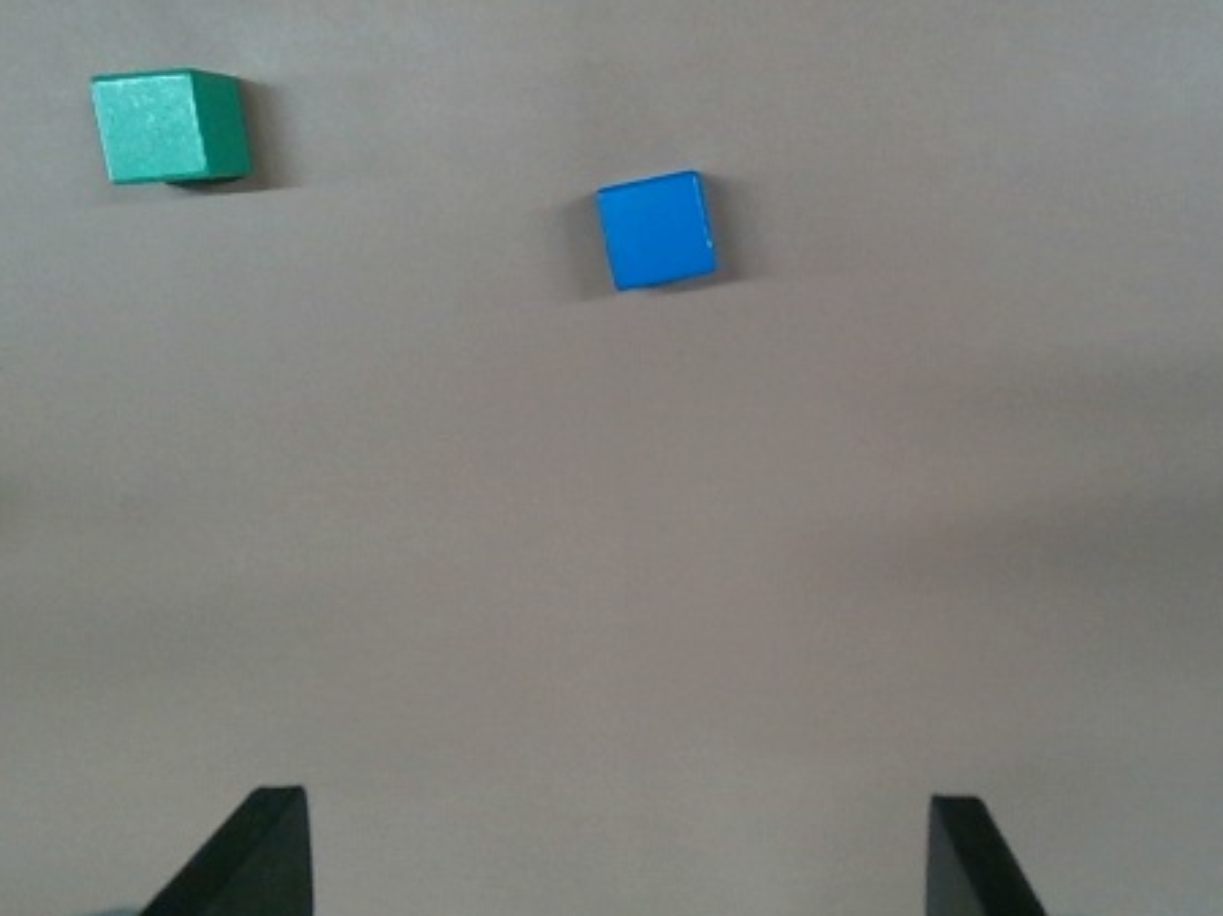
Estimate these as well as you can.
<question>From the camera, how far is the blue block seen at (653, 216)?</question>
<answer>48.9 centimeters.</answer>
<question>Tell me if the blue block seen at (653, 216) would slide into a 2 centimeters opening without touching the sides.</question>
<answer>nope</answer>
